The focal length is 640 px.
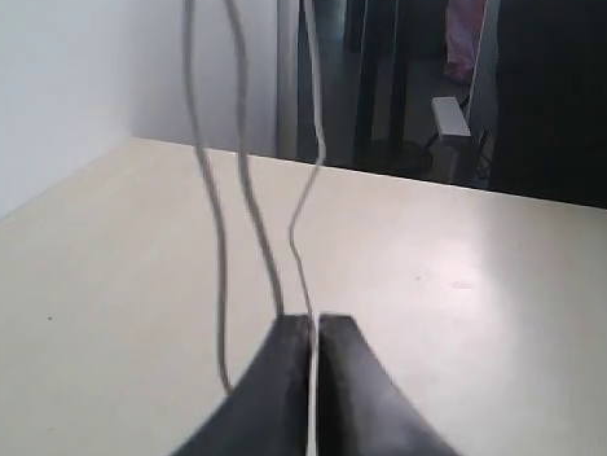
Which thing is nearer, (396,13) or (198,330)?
(198,330)

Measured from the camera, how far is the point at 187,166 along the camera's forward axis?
2.509 ft

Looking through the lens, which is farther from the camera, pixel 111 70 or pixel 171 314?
pixel 111 70

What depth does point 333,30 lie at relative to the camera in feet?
11.144

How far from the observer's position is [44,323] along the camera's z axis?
0.507 meters

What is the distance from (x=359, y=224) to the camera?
651 mm

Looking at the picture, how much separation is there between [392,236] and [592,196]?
0.351 meters

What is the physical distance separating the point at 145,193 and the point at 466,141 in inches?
22.79

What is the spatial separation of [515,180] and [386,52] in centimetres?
168.7

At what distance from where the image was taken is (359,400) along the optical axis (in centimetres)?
8.7

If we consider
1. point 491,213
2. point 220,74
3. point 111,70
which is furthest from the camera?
point 220,74

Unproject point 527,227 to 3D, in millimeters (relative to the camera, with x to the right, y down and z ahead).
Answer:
(230, -1, 654)

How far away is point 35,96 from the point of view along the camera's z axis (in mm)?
656

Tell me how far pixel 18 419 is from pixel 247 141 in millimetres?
872

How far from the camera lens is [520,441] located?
415mm

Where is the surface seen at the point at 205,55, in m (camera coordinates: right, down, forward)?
(-0.155, -0.272, 0.992)

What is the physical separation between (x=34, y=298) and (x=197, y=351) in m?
0.154

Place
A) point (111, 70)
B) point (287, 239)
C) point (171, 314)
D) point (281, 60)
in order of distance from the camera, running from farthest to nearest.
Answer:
point (281, 60) → point (111, 70) → point (287, 239) → point (171, 314)

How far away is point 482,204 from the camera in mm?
697

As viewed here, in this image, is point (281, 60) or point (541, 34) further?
point (281, 60)

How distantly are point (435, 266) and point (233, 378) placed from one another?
0.744 ft

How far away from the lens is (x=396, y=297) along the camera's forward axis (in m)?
0.545

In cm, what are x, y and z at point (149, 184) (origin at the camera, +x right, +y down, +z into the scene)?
(-17.3, -4.9, 71.8)
